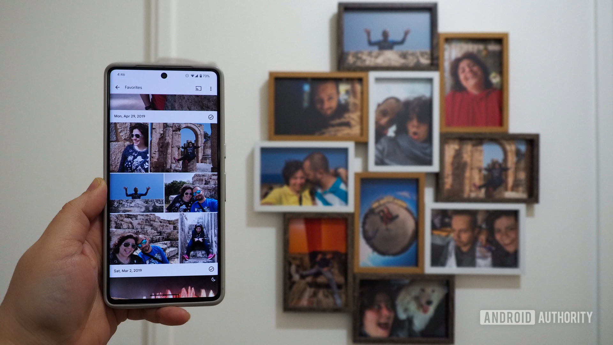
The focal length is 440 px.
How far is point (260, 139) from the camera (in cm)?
77.2
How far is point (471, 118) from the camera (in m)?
0.764
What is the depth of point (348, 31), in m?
0.760
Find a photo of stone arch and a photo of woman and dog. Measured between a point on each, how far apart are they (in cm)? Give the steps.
Photo of stone arch: at (488, 168), depth ≈ 76.4 cm
Photo of woman and dog: at (404, 309), depth ≈ 76.8 cm
Gap across the image ≈ 28.4 cm
Depth gap = 76.8 − 76.4 = 0.4 cm
Total distance = √(gap across the image² + depth gap²) = √(28.4² + 0.4²) = 28.4 cm
